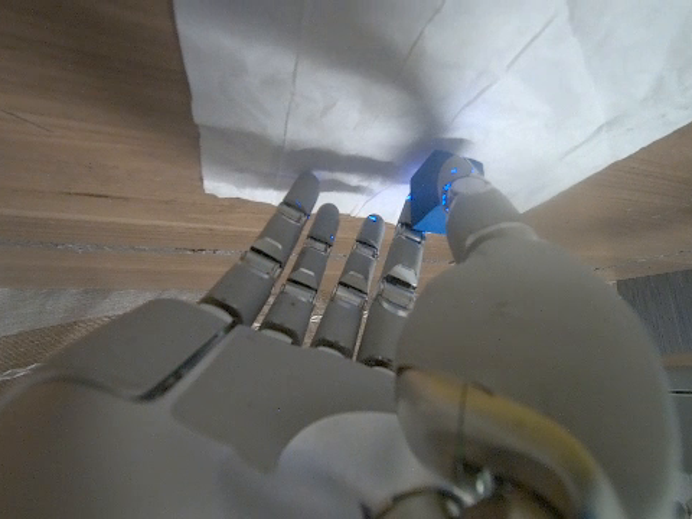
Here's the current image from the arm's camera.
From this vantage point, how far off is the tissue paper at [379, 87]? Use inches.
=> 4.8 inches
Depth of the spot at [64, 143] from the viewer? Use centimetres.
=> 14.8 centimetres
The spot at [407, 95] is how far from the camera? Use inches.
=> 5.0 inches
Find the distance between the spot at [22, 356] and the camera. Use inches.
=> 18.8 inches
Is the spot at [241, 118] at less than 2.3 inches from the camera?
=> no
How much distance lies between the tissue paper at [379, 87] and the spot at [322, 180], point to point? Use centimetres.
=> 7.6 centimetres
